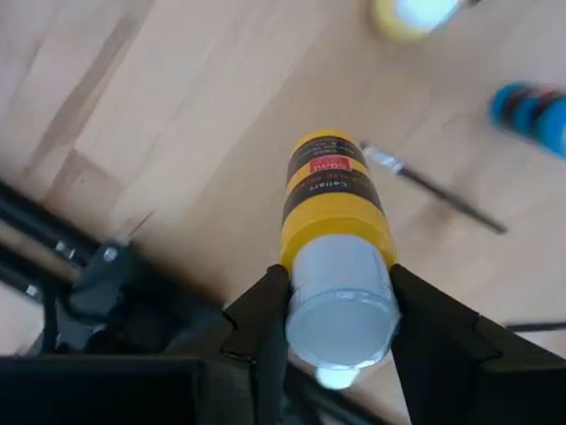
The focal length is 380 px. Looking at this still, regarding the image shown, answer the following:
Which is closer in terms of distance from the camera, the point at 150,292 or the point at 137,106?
the point at 137,106

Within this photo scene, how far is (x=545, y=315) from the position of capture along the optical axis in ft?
1.081

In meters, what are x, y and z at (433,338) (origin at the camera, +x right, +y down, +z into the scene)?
(0.029, 0.024, 0.071)

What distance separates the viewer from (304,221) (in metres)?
0.107

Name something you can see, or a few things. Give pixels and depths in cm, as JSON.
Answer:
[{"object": "yellow bottle", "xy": [329, 207], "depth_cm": 10.7}]

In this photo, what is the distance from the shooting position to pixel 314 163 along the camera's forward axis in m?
0.135

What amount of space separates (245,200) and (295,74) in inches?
3.96

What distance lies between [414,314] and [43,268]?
34.5cm

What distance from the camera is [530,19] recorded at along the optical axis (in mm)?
238

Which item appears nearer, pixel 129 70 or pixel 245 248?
pixel 129 70

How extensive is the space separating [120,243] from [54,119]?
4.18 inches

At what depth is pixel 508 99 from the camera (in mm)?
241

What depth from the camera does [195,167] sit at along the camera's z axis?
0.960 ft

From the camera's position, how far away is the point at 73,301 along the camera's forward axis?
0.318 meters

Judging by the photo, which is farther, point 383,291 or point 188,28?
point 188,28

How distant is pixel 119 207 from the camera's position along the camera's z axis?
0.310 m

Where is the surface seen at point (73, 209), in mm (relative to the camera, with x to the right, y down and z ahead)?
(-168, -2, 313)

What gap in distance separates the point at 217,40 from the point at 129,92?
0.240 feet
